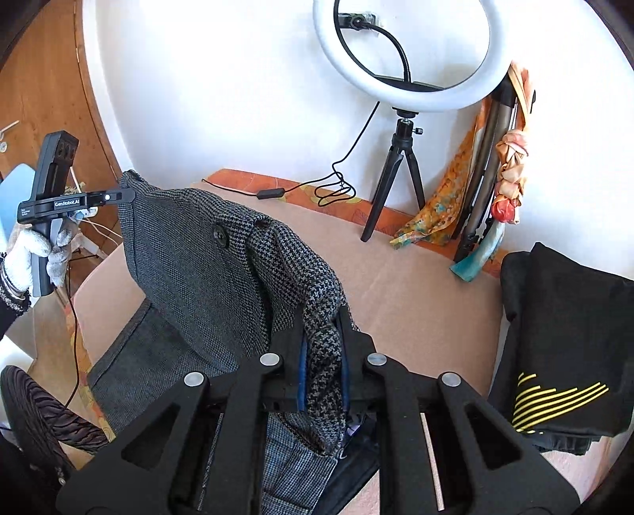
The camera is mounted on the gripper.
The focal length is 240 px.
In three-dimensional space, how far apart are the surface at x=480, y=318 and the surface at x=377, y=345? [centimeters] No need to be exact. 16
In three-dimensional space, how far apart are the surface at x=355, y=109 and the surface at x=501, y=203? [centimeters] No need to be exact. 28
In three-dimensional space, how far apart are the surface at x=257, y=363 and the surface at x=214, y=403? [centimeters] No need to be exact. 2
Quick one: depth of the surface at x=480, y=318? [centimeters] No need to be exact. 29
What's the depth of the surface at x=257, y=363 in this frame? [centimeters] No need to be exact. 7
